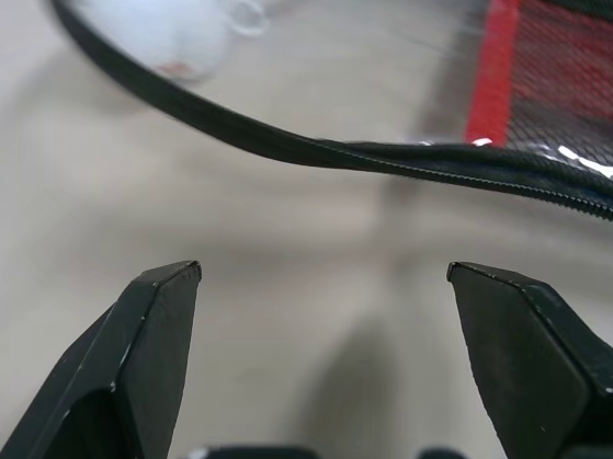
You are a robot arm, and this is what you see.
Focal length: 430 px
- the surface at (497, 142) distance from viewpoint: 0.13m
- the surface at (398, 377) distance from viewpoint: 0.11m
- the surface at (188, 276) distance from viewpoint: 0.09m
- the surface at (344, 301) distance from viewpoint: 0.12m
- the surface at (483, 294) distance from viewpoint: 0.09m
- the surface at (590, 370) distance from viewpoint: 0.06m
